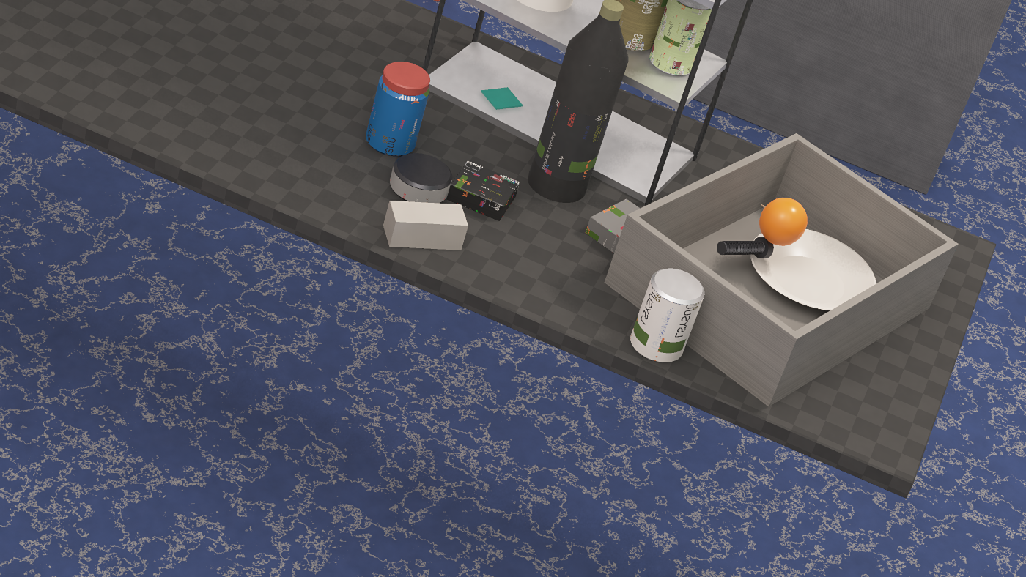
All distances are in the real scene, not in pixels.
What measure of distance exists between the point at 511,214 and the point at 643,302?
299mm

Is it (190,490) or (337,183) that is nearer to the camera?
(337,183)

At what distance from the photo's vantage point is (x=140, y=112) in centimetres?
319.8

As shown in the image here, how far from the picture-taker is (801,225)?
10.478ft

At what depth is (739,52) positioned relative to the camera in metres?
5.014

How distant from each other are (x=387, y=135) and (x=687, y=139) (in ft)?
1.689

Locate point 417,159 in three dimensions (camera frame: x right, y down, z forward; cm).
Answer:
(-13.5, -18.2, 320.9)

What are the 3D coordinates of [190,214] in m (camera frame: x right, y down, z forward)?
(-0.617, -0.141, 4.343)

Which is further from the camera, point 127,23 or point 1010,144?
point 1010,144

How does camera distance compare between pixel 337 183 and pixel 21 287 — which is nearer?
pixel 337 183

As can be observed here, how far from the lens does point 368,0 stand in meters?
3.583

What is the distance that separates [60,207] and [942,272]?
1.792m

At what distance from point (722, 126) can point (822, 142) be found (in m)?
0.227

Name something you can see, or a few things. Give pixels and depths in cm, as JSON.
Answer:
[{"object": "tile", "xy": [501, 98], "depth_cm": 342.7}, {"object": "bottle", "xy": [580, 108], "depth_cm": 317.6}]

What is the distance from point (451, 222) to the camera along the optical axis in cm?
309.4

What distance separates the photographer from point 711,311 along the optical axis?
3.033 meters

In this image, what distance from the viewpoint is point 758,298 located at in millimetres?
3203

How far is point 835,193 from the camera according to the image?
332.3cm
